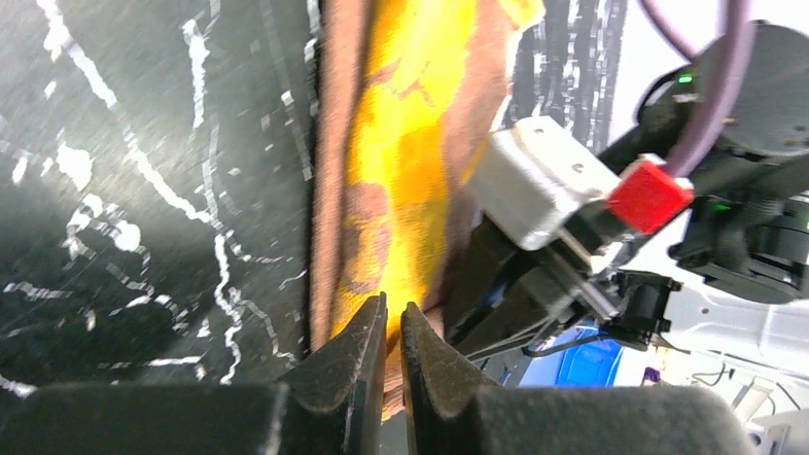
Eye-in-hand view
Determine how far the end effector tips are from the towel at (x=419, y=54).
10.5 cm
